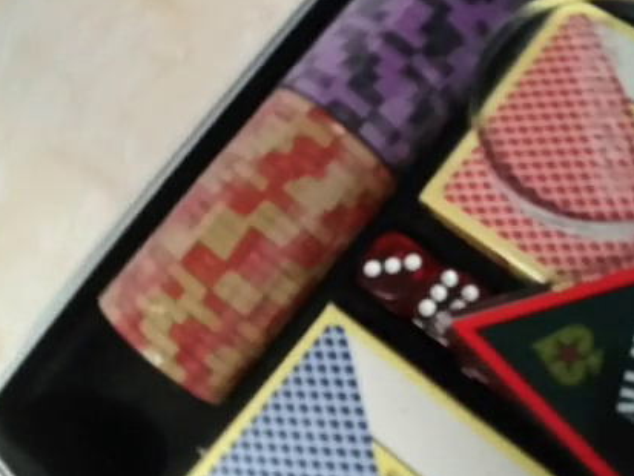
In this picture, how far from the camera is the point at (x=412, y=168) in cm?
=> 18.9 cm
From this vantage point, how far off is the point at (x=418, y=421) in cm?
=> 16.6 cm
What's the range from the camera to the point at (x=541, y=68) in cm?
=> 18.0 cm
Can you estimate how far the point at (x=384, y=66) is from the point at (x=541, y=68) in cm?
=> 3.8 cm
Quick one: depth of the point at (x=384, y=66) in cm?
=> 17.6 cm
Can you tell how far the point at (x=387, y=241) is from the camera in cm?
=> 18.5 cm
